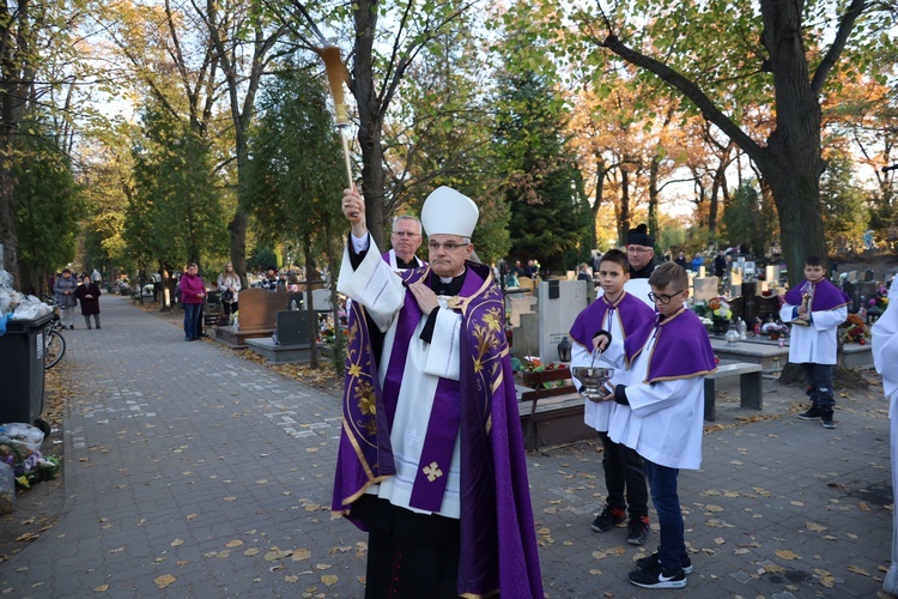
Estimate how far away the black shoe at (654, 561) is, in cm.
398.8
